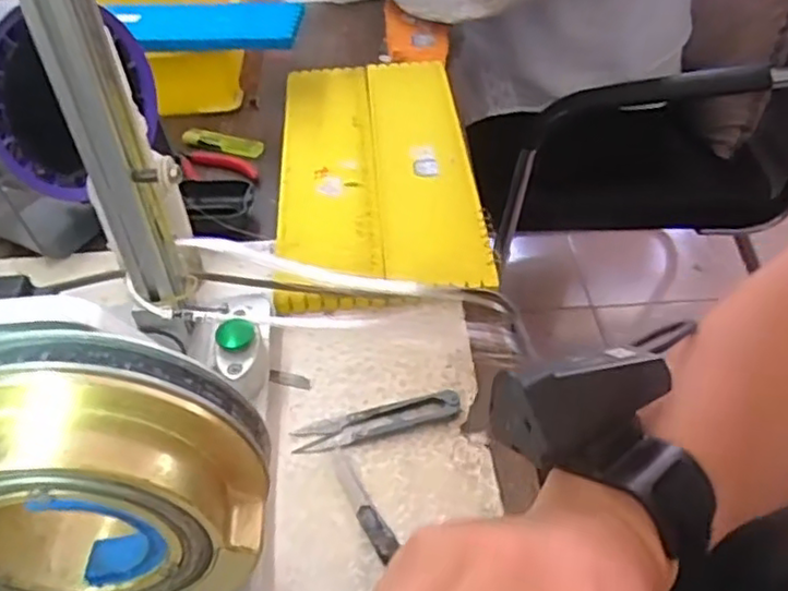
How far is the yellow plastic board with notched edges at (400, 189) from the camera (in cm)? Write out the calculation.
Endpoints: (389, 63), (389, 279)
Actual size: about 19.0 cm
Size in pixels = 279 - 63 = 216 px
Focal length: about 720 px
Distance from the camera = focal length * actual size / size in pixels = 720 * 19.0 / 216 = 63.3 cm
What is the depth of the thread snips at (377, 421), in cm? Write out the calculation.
Endpoints: (292, 450), (461, 409)
Actual size: about 10.7 cm
Size in pixels = sqrt((461 - 292)^2 + (450 - 409)^2) = 174 px
Distance from the camera = focal length * actual size / size in pixels = 720 * 10.7 / 174 = 44.3 cm
